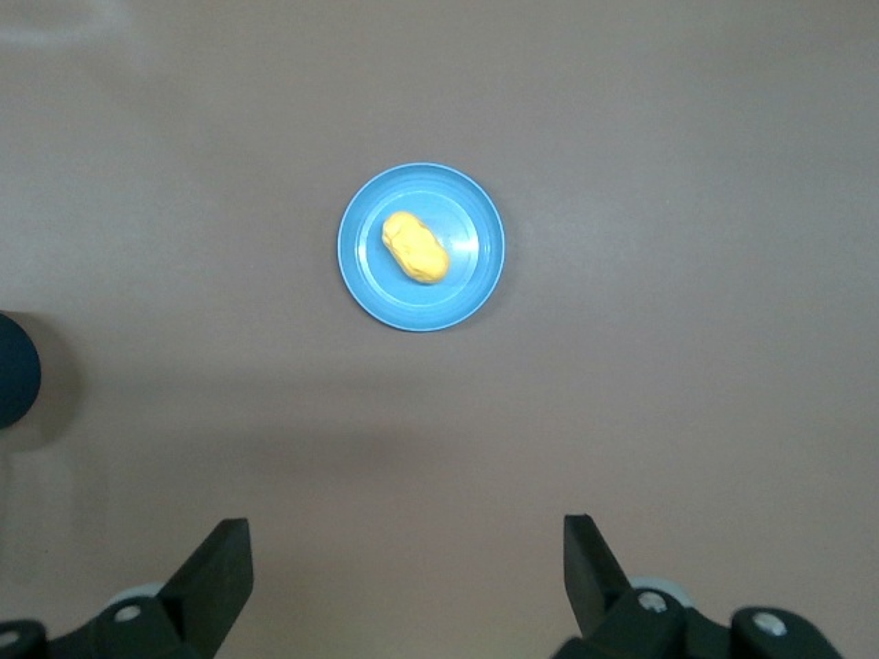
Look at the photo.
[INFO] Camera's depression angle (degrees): 86
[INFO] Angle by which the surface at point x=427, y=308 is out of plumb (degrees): 74
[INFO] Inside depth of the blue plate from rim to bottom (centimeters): 1.4
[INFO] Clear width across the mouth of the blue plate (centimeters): 18.2
